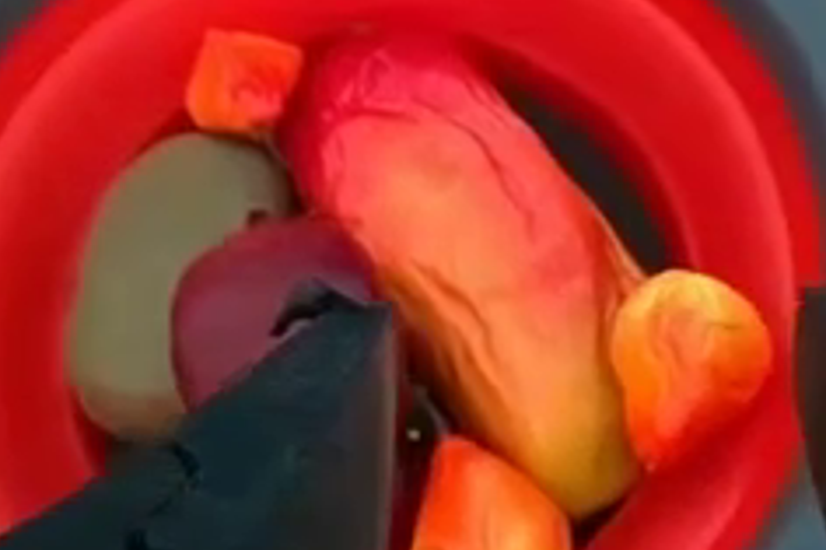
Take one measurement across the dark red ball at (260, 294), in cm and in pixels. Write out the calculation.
Physical size ~ 3.5 cm
Opposite edges: (173, 345), (349, 243)
Size in the image = sqrt((349 - 173)**2 + (345 - 243)**2) = 203 px
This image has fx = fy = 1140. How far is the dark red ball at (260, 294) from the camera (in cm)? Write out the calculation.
Distance = focal length * physical size / size in the image = 1140 * 3.5 / 203 = 19.7 cm
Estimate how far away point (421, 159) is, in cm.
23.9
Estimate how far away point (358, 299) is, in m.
0.203
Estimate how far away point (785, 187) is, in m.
0.229
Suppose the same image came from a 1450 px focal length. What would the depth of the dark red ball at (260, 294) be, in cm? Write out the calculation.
Distance = focal length * physical size / size in the image = 1450 * 3.5 / 203 = 25.0 cm
